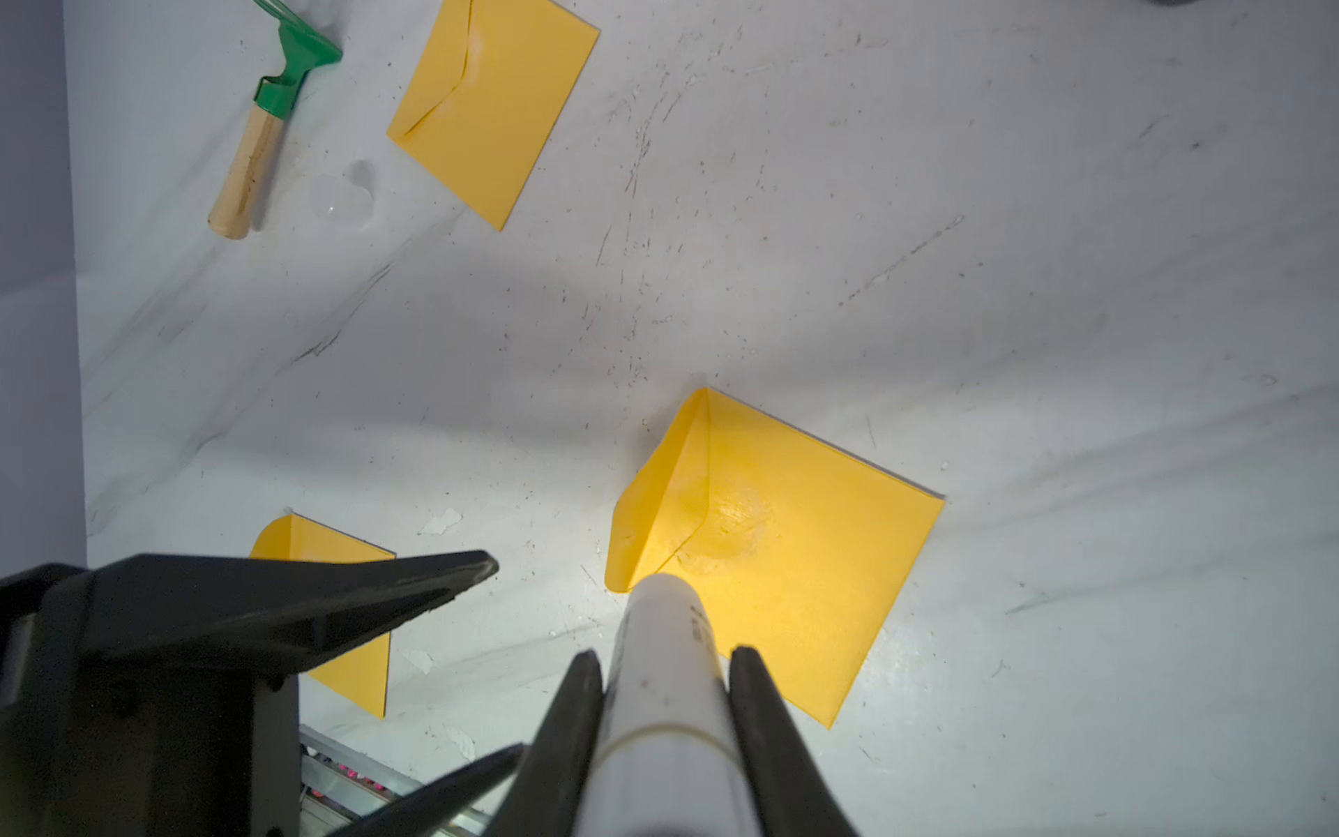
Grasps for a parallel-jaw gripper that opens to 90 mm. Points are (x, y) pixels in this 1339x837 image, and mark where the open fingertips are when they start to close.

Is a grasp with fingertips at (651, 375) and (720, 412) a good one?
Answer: No

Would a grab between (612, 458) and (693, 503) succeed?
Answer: Yes

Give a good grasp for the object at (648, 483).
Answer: [[612, 476], [676, 516]]

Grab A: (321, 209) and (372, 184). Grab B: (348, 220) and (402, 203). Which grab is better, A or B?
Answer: A

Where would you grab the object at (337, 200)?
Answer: [[339, 241], [353, 166]]

